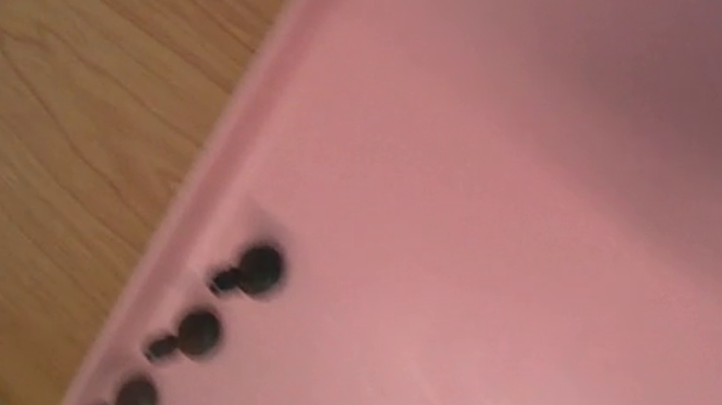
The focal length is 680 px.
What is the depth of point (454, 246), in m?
0.177
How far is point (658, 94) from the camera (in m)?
0.154
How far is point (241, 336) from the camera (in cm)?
20.6
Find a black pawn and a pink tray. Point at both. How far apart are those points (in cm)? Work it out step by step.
Black pawn: pixel (258, 272), depth ≈ 19.2 cm
Pink tray: pixel (586, 134), depth ≈ 16.1 cm
Gap across the image ≈ 9.1 cm
Depth gap = 19.2 - 16.1 = 3.1 cm
Total distance = √(gap across the image² + depth gap²) = √(9.1² + 3.1²) = 9.6 cm
